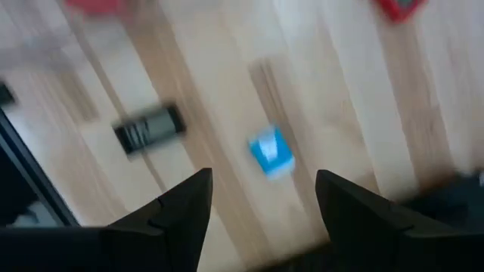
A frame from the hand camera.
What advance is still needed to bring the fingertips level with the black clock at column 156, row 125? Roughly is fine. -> ~0.13 metres.
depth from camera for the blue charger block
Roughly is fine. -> ~0.23 metres.
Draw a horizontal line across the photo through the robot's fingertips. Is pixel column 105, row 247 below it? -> Yes.
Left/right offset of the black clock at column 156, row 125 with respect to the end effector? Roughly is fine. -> 0.09 metres to the left.
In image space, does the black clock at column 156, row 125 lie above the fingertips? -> Yes.
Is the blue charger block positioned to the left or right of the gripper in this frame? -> Right.
